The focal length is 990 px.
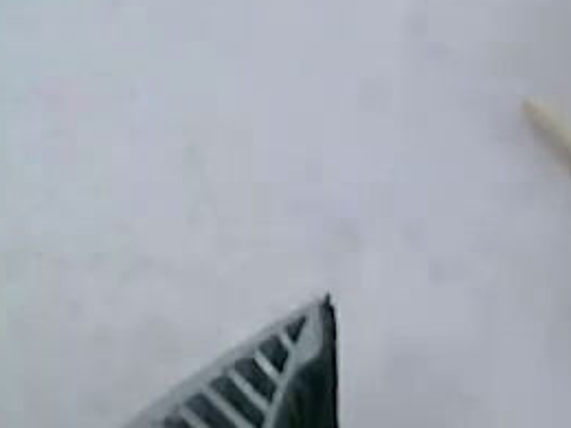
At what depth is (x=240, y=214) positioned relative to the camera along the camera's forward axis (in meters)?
0.238

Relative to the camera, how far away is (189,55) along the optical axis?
26.7cm

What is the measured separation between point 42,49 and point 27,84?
0.039 feet

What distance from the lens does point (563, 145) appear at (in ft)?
0.714

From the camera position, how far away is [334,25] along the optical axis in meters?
0.257

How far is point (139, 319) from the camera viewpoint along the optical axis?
23.3 centimetres

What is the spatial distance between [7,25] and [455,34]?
133mm

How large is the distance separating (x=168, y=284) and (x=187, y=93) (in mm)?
54

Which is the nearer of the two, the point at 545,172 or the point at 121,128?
the point at 545,172

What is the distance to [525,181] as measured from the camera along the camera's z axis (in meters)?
0.217

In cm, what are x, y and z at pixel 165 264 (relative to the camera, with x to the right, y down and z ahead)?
(-2.8, 1.2, 23.8)

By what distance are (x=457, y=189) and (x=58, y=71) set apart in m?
0.122

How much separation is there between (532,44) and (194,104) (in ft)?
0.288

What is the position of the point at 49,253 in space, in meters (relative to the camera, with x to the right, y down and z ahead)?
(-0.057, 0.009, 0.251)

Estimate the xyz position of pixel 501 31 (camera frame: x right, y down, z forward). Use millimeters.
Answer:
(53, -45, 239)

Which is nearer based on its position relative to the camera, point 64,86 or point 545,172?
point 545,172

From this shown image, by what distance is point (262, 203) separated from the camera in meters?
0.237

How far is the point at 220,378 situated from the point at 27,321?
13.8 centimetres

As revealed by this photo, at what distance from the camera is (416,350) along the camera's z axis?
0.681ft

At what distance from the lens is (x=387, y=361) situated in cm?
20.8
